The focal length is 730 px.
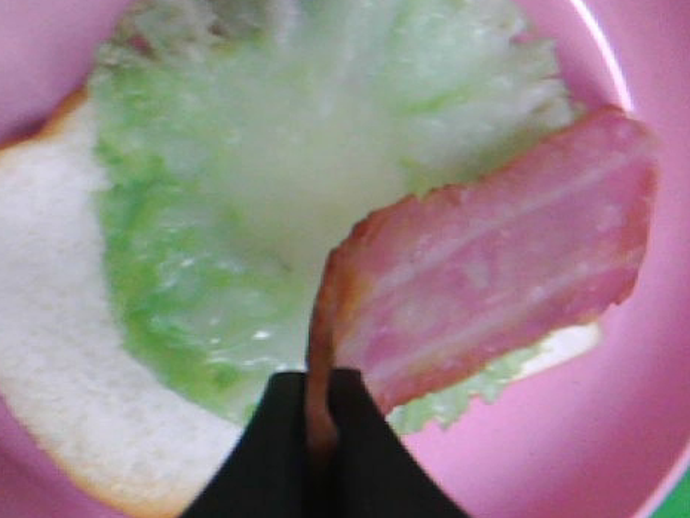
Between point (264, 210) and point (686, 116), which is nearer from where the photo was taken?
point (264, 210)

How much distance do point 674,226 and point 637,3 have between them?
0.058 m

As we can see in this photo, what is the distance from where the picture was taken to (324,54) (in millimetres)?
156

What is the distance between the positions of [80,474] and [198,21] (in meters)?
0.105

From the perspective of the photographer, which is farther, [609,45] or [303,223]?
[609,45]

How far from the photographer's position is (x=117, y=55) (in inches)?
5.81

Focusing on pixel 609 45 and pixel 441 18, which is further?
pixel 609 45

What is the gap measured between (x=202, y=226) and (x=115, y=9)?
0.054m

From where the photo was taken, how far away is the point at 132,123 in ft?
0.491

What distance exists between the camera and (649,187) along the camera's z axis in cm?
17.9

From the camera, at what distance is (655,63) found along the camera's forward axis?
7.15 inches

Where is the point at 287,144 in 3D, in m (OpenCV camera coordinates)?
(-0.013, -0.025, 0.159)

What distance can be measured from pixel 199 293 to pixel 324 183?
37 mm

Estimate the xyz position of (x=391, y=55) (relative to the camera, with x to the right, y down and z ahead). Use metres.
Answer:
(0.010, -0.044, 0.159)

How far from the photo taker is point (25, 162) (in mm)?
152

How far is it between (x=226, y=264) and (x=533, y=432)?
0.339ft

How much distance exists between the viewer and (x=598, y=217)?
168 millimetres

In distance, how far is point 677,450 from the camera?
192mm

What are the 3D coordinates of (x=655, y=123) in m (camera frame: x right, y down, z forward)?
(0.078, -0.034, 0.189)

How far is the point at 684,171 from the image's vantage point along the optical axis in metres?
0.189

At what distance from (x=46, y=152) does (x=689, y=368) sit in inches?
6.48
